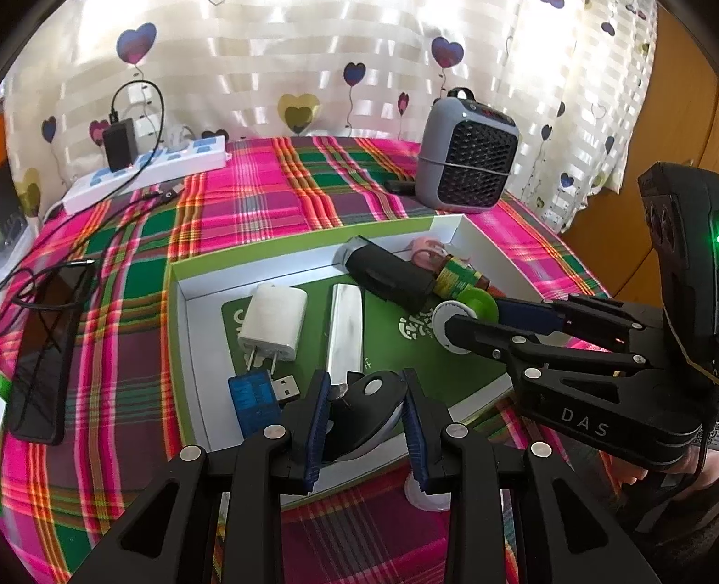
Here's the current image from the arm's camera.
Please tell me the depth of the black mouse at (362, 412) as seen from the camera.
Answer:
About 0.099 m.
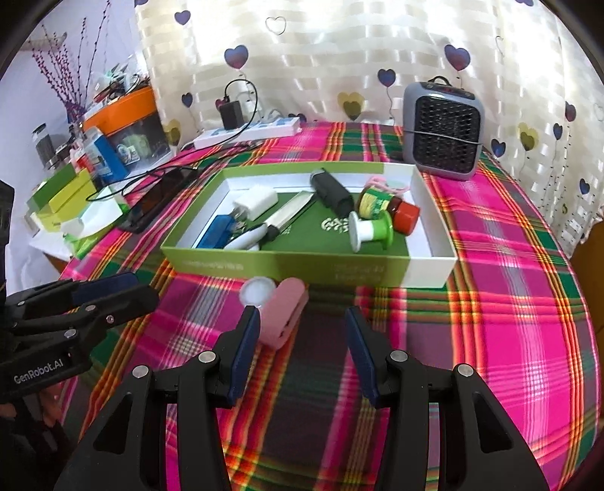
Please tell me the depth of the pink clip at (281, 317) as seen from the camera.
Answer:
About 0.138 m.
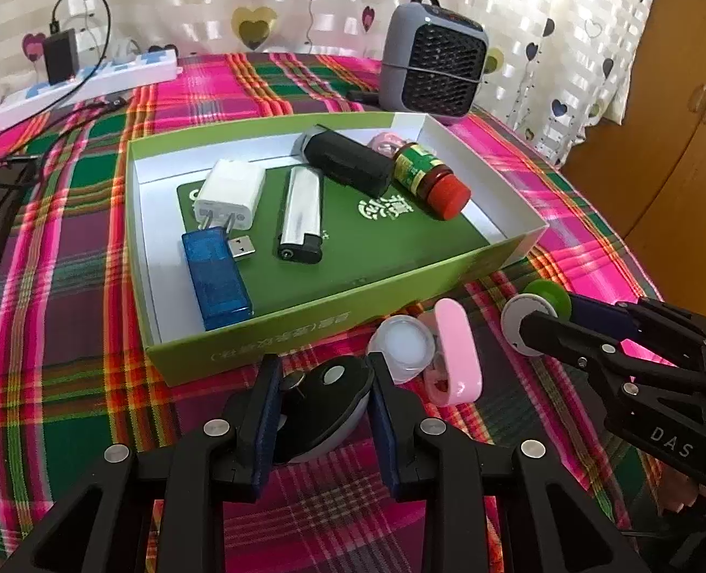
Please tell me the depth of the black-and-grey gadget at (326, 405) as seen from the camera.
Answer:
About 0.097 m.
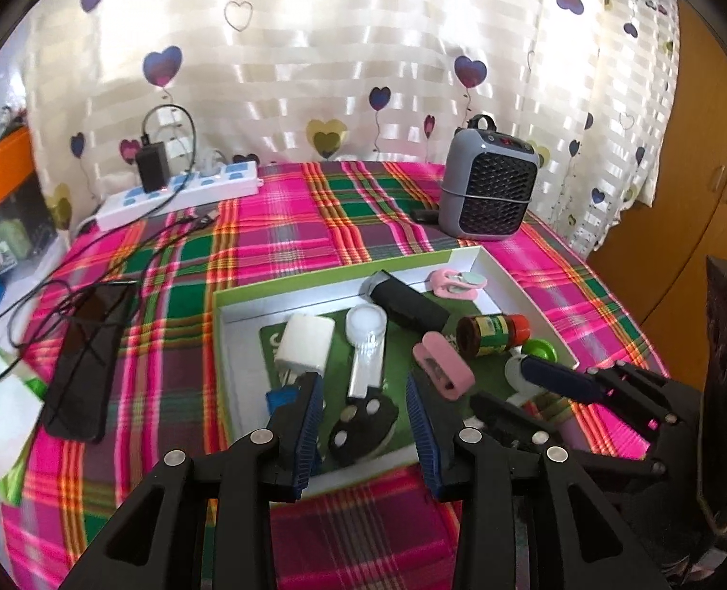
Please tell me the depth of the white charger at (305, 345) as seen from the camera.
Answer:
About 0.186 m.
